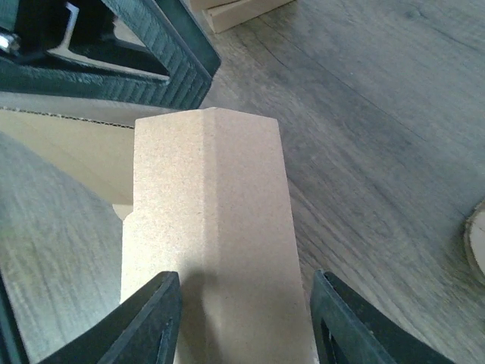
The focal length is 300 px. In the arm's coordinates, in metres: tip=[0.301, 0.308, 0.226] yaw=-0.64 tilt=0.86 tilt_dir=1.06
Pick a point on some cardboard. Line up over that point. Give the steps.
Cardboard: at (211, 220)
Spot straight below the gripper: (248, 290)
Offset right in the picture ≈ -0.012 m
Offset up in the picture ≈ 0.022 m
Picture right, in the arm's axes = (cos(yaw), sin(yaw)) = (cos(-0.64), sin(-0.64)) = (0.802, -0.597)
Picture up, in the arm's axes = (-sin(yaw), cos(yaw)) = (0.597, 0.802)
Move = offset right × picture right + offset up × picture up = -0.012 × (0.802, -0.597) + 0.022 × (0.597, 0.802) = (0.004, 0.025) m
Target = tip + move = (0.301, 0.308) + (0.004, 0.025) = (0.305, 0.333) m
Distance to move = √(0.004² + 0.025²) = 0.025 m
Lined up before the move (within 0.02 m)? 0.025 ≥ 0.02, so no
